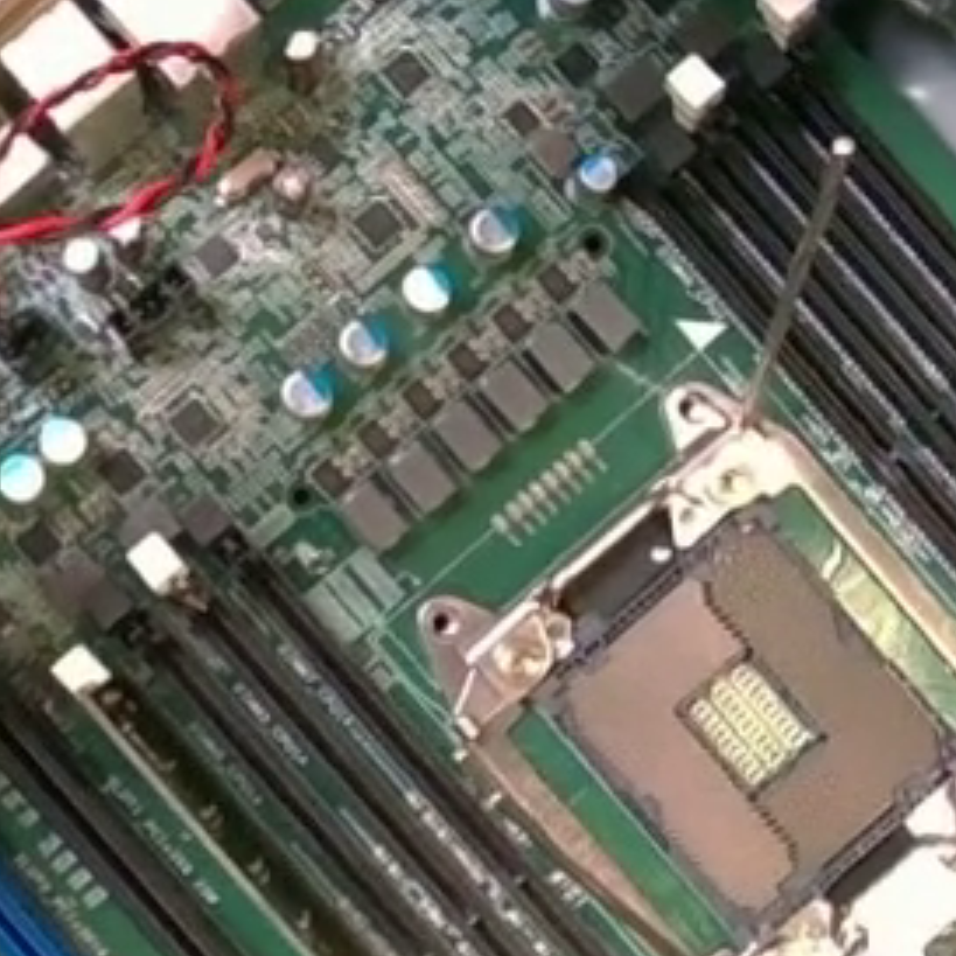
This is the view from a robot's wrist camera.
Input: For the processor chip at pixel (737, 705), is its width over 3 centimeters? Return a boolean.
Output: true
